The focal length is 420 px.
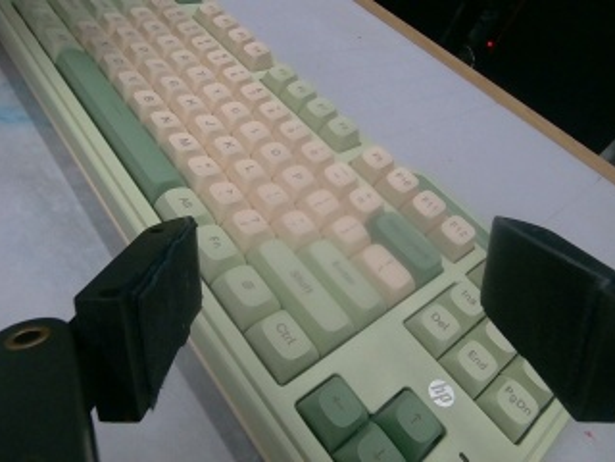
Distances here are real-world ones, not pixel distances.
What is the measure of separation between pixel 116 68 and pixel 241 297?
0.155 meters

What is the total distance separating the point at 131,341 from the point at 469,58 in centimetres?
203.0

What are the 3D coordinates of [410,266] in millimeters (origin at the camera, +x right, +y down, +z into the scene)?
(45, 16, 183)

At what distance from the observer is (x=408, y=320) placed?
170 millimetres

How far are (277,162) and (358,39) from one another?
0.943 ft

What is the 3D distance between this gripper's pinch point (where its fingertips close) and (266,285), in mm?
55

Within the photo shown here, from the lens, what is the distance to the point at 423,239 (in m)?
0.193

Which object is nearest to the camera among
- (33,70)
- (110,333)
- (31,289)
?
(110,333)

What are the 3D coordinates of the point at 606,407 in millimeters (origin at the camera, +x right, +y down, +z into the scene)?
(50, 29, 69)

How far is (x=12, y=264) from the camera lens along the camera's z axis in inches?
6.53

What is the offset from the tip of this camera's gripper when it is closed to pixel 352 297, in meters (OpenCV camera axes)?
(0.009, 0.020, 0.052)

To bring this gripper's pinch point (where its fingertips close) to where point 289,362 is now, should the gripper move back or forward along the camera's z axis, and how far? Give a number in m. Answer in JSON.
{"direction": "forward", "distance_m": 0.030}

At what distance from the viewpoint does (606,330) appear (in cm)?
6.6

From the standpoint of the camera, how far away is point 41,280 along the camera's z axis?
0.542 ft

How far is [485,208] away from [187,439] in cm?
23.6

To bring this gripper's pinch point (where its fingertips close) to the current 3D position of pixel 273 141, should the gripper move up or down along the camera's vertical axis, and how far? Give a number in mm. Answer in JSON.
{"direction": "up", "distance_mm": 53}

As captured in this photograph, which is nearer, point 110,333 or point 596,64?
point 110,333

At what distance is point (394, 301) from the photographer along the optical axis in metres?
0.174

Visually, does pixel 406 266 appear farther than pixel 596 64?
No

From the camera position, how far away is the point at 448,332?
0.540ft

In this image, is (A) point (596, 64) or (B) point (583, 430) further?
(A) point (596, 64)

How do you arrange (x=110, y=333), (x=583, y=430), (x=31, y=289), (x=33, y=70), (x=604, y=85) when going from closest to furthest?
1. (x=110, y=333)
2. (x=31, y=289)
3. (x=583, y=430)
4. (x=33, y=70)
5. (x=604, y=85)

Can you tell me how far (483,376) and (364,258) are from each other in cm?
6.4

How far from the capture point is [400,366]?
15.6cm

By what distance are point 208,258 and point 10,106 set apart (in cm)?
15.9

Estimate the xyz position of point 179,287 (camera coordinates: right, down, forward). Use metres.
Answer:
(-0.026, 0.012, 0.086)

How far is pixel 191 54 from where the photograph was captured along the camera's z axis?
0.250 meters
